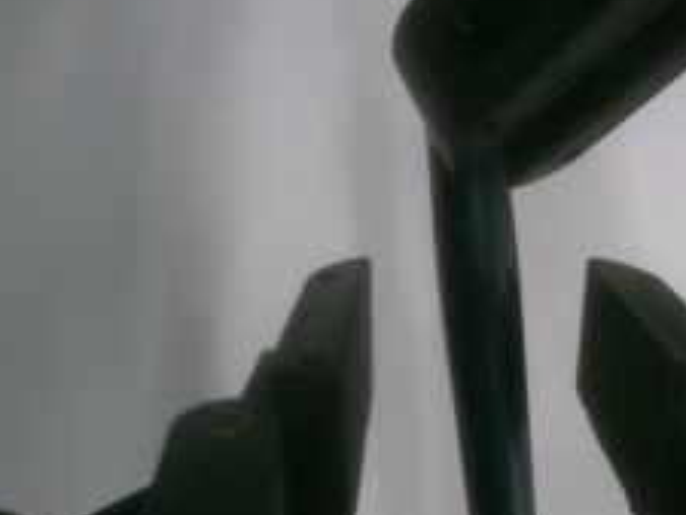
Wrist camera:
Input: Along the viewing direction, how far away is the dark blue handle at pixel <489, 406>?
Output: about 101 mm
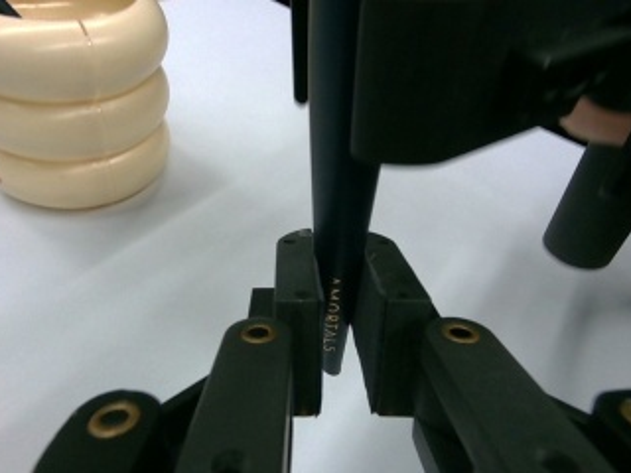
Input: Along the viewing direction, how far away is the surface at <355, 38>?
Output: about 63 mm
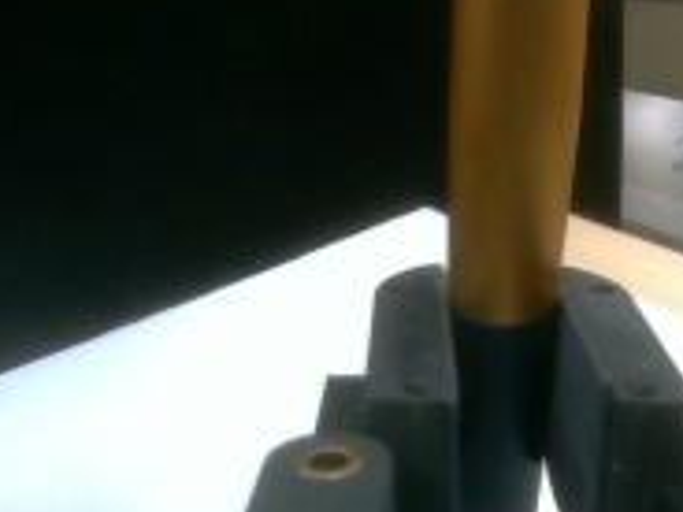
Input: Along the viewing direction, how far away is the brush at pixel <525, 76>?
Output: about 81 mm
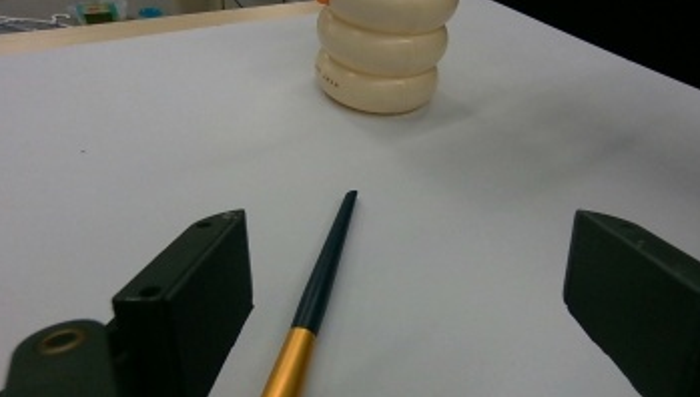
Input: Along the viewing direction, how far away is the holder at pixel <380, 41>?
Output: about 308 mm
